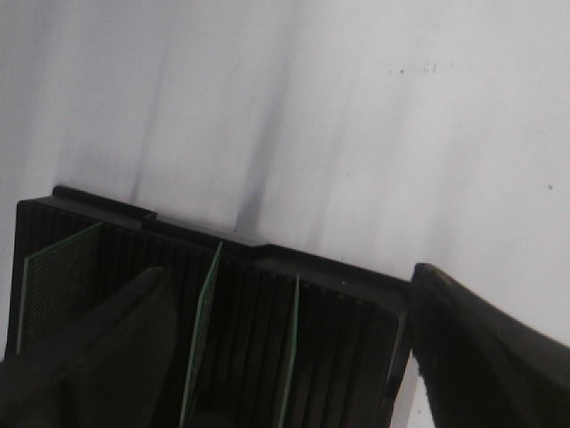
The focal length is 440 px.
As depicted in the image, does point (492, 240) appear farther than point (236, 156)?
No

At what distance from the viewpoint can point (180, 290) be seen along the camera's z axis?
9.89 inches

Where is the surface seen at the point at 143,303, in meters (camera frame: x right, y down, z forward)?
(-0.031, 0.024, 0.095)

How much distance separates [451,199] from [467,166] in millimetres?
19

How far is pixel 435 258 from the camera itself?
233 millimetres

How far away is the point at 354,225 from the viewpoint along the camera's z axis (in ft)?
0.82

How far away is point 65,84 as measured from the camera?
336 mm

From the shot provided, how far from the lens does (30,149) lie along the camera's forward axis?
34.6 cm

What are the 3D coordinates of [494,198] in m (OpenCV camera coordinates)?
(0.106, 0.002, 0.224)

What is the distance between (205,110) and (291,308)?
14.3 centimetres

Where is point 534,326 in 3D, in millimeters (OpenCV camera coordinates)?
(122, 65, 215)

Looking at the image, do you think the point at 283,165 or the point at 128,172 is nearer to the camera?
the point at 283,165

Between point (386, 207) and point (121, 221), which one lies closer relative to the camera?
point (386, 207)

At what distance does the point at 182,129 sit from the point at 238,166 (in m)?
0.05

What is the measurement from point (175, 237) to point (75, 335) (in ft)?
0.63

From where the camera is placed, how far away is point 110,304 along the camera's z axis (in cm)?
9.1

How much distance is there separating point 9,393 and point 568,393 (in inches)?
3.04

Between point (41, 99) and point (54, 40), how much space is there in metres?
0.05

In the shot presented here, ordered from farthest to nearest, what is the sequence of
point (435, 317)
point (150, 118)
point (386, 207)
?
point (150, 118)
point (386, 207)
point (435, 317)

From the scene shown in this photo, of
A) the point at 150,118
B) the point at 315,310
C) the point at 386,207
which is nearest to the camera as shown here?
the point at 315,310

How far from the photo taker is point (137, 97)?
311 mm

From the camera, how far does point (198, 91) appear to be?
0.961ft

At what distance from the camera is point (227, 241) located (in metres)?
0.26
